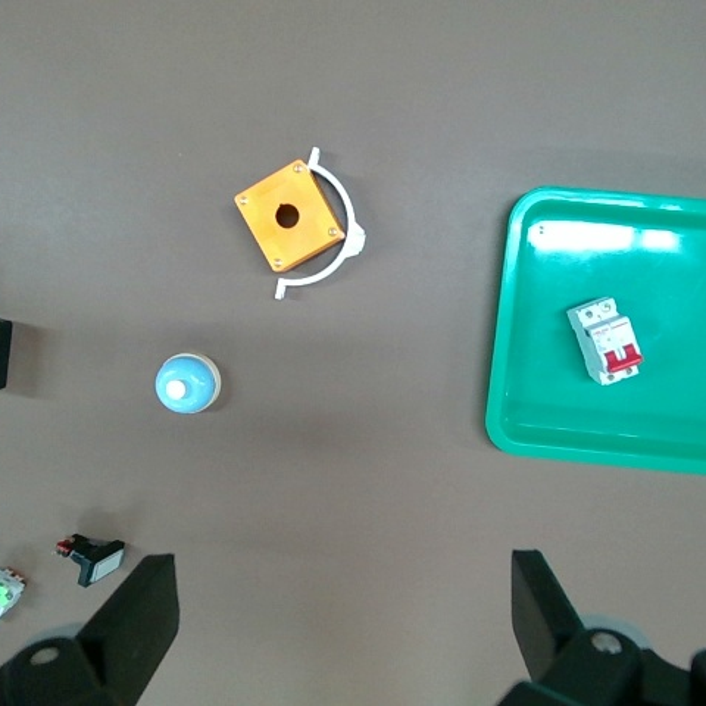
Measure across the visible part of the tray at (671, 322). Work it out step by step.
True size ~ 26.4 cm
Opposite edges: (657, 470), (684, 198)
Size in pixels = sqrt((684 - 657)**2 + (470 - 198)**2) = 273 px
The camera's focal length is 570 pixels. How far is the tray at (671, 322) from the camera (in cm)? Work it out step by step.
Depth = focal length * true size / size in pixels = 570 * 26.4 / 273 = 55.1 cm
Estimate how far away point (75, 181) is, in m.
0.579
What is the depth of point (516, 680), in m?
0.635
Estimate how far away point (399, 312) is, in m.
0.581
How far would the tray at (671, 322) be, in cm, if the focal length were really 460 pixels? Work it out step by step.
Depth = focal length * true size / size in pixels = 460 * 26.4 / 273 = 44.5 cm
